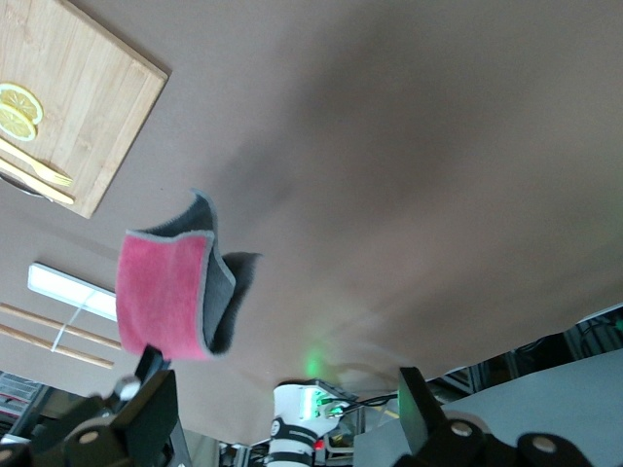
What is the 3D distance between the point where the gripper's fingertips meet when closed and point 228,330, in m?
0.23

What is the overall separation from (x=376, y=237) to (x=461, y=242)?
0.14 meters

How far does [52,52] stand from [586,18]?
0.61m

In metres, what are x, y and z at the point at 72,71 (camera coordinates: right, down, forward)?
(-0.304, -0.206, 0.469)

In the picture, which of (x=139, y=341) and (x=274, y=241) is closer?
(x=139, y=341)

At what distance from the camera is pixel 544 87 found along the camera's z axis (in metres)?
0.44

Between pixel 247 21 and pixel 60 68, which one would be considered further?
pixel 60 68

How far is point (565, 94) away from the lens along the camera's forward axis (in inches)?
17.40

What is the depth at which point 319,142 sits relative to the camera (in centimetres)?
52.3

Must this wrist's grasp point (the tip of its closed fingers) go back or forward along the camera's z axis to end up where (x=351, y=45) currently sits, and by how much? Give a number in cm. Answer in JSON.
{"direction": "forward", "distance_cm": 26.7}

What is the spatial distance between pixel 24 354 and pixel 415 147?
4.126 feet

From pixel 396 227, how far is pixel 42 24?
21.14 inches

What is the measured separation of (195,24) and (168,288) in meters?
0.30

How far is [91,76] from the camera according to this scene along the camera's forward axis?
472 mm

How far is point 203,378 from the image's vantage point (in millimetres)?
1098

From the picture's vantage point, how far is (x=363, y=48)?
16.98 inches

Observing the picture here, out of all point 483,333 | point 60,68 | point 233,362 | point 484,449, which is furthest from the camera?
point 233,362

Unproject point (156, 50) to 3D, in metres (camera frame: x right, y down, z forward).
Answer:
(-0.193, -0.227, 0.458)

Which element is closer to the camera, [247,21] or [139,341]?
[139,341]

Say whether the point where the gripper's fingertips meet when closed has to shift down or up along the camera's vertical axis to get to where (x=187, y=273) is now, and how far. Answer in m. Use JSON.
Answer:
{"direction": "up", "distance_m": 0.024}

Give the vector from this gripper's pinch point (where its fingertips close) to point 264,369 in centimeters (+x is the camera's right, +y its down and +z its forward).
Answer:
(-12.3, 30.3, 85.1)

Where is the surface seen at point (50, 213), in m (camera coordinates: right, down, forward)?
(-0.478, -0.039, 0.677)

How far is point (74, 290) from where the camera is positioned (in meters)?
0.83

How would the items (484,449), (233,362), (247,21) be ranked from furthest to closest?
(233,362)
(247,21)
(484,449)

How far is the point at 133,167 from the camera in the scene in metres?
0.58

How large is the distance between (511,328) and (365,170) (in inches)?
19.28

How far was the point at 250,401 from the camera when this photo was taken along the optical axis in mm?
1176
